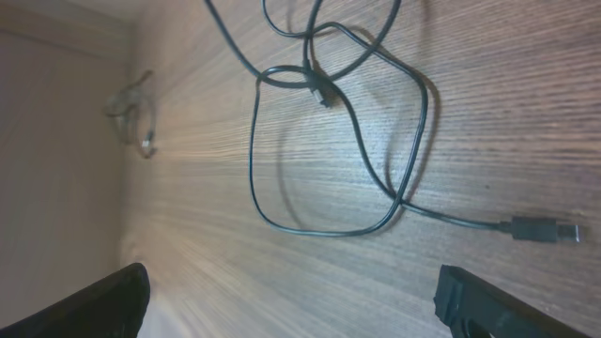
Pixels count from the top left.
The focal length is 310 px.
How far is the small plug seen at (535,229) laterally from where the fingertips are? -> 4.3 in right, more or less.
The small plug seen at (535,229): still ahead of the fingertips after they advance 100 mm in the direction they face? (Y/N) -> N
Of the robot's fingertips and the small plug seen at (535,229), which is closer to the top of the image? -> The small plug seen at (535,229) is closer to the top edge than the robot's fingertips.
